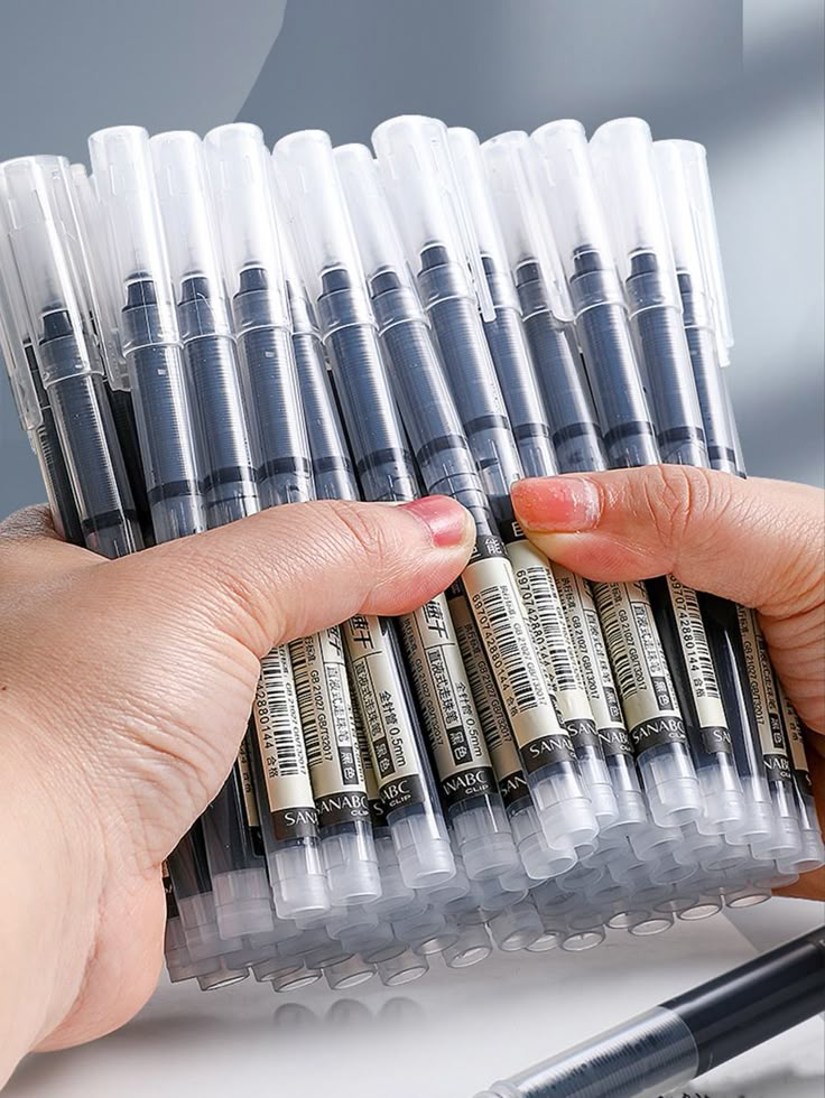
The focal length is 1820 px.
camera-to-pixel (220,735) distance (mm): 262
the clear plastic pen cap at (703,229) depth beyond the white label on pen at (513,658) (mm): 51
depth to pixel (285,258) (mm): 295
pixel (635,325) distance to camera (mm): 310
